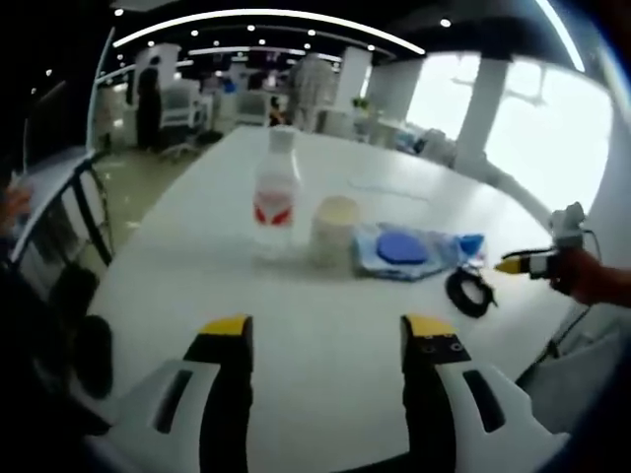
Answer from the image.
Operator: Depth to the spot at (146, 182), please.
Robot: Maybe 163.6 centimeters.
Operator: Depth to the spot at (286, 312), please.
Robot: Maybe 22.5 centimeters.
Operator: Depth to the spot at (300, 65), please.
Robot: Maybe 191.9 centimeters.
Operator: Depth to the spot at (211, 168), please.
Robot: Maybe 47.5 centimeters.
